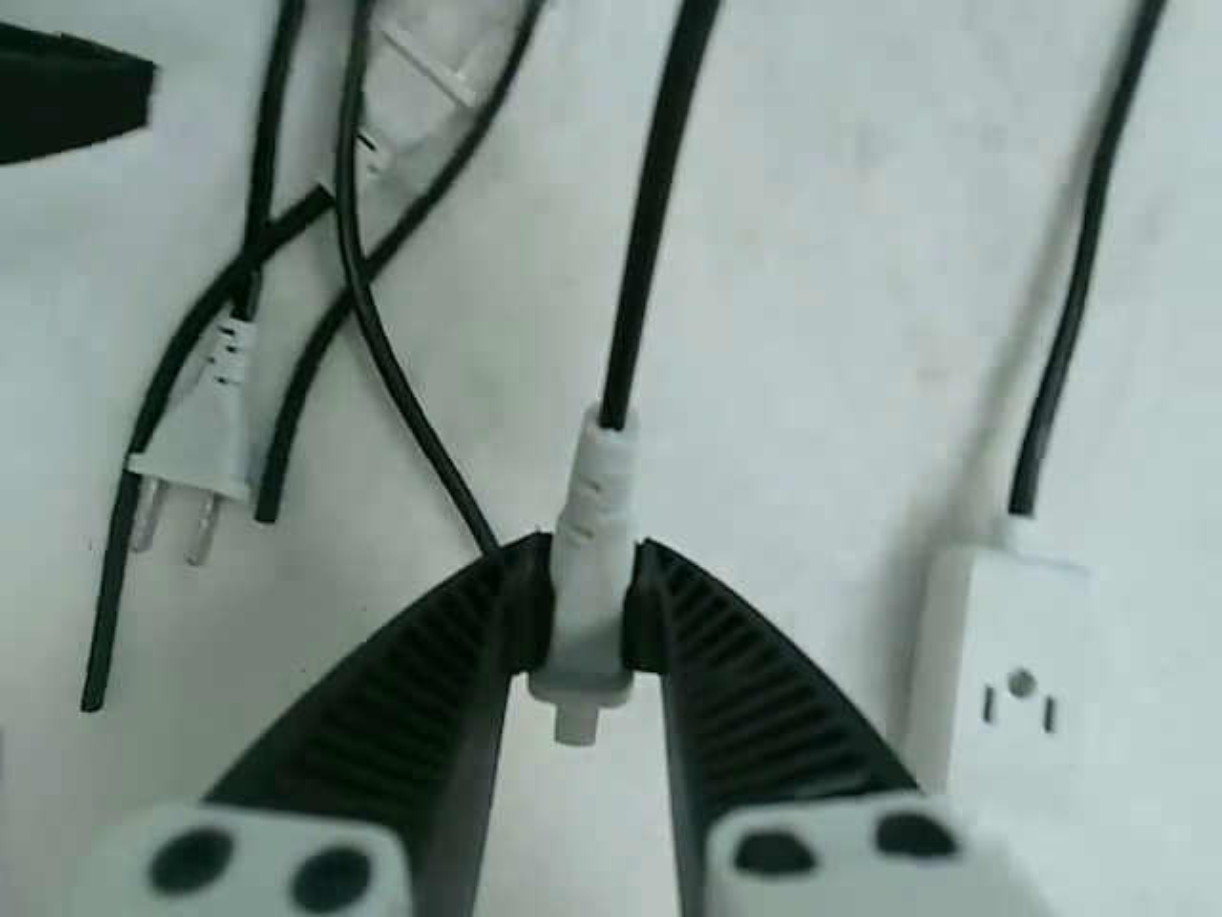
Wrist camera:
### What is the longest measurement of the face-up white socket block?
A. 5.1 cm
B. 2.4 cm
A

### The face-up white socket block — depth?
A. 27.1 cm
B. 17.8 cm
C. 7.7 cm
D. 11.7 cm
B

